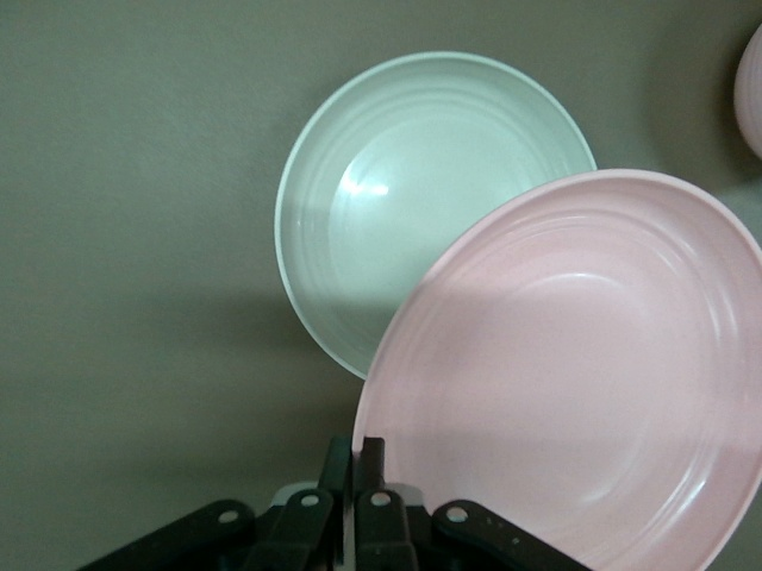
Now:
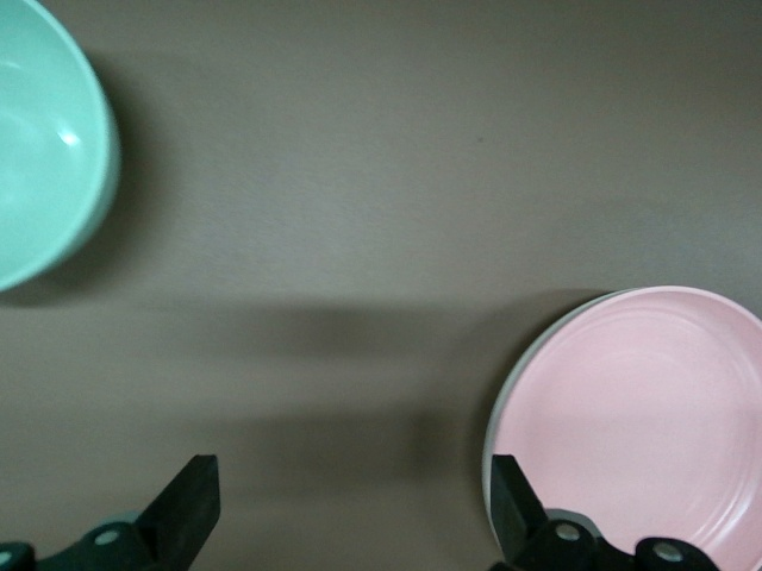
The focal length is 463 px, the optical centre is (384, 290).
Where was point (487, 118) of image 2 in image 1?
out of view
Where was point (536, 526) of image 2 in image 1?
on the gripper
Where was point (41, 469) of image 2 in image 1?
out of view
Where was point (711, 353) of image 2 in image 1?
[526, 145]
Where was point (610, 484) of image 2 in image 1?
[415, 267]
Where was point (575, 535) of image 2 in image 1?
on the gripper
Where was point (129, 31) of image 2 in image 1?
out of view
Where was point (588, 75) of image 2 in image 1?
out of view
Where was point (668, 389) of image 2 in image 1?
[481, 178]
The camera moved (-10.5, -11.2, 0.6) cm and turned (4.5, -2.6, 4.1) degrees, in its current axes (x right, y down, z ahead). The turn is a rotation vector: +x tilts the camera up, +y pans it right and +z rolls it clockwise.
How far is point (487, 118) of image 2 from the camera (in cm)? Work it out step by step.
In image 1: out of view, so can't triangulate
Estimated depth ≈ 26.5 cm
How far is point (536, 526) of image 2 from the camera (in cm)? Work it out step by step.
In image 1: it moves with the camera, so can't triangulate
Estimated depth ≈ 11.1 cm
